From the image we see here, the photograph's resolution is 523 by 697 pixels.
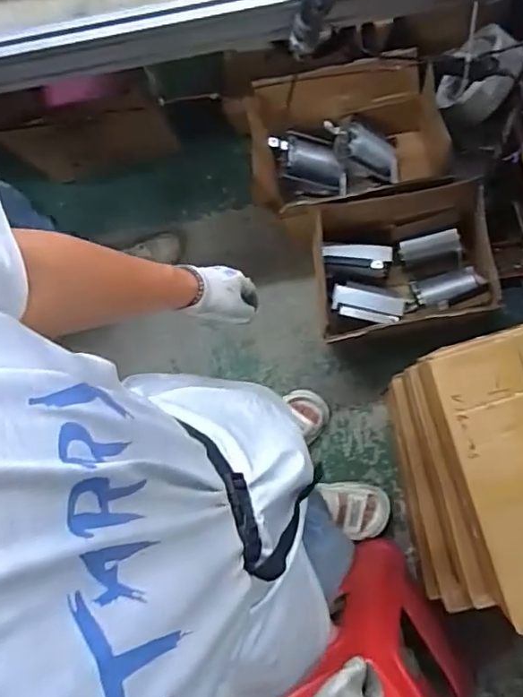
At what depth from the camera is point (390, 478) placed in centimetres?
136.1

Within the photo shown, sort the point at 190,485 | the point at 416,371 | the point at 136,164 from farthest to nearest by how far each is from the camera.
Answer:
the point at 136,164
the point at 416,371
the point at 190,485

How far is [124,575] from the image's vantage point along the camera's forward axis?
329 millimetres

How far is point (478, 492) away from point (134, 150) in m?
1.25

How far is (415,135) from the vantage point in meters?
1.40

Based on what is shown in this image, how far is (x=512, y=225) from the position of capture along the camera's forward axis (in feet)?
4.25

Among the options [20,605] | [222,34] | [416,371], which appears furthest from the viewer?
[416,371]

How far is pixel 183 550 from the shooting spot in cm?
38.6

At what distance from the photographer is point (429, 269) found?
1392mm

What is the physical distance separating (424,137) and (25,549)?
4.652ft

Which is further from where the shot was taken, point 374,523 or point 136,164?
point 136,164

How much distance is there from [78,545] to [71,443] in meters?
0.05

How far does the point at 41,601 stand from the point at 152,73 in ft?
4.65

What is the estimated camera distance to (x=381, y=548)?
1300mm

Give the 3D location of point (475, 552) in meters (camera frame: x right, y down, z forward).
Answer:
(0.383, 0.355, 0.928)

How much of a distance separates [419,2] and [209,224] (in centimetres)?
89.4

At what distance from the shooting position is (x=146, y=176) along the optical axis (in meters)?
1.55

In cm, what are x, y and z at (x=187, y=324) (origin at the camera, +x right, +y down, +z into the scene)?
(-17.8, -7.4, 152.7)

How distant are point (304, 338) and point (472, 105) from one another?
0.73 m

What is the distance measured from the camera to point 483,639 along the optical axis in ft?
4.36

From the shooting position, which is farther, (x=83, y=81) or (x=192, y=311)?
(x=83, y=81)

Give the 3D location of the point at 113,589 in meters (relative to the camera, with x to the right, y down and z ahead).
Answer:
(-0.072, 0.124, 0.319)

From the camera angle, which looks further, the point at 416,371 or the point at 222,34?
the point at 416,371
